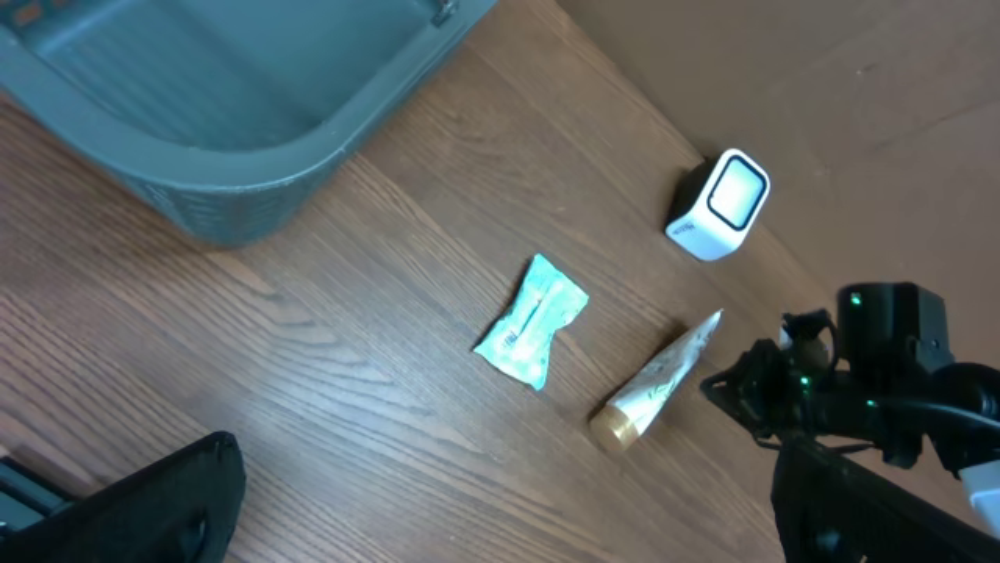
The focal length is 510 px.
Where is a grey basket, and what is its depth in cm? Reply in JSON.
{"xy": [216, 96], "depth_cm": 47.4}
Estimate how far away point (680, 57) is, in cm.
66.9
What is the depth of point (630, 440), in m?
0.558
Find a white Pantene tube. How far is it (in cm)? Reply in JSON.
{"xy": [630, 412], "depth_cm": 55.3}
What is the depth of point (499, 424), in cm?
52.8
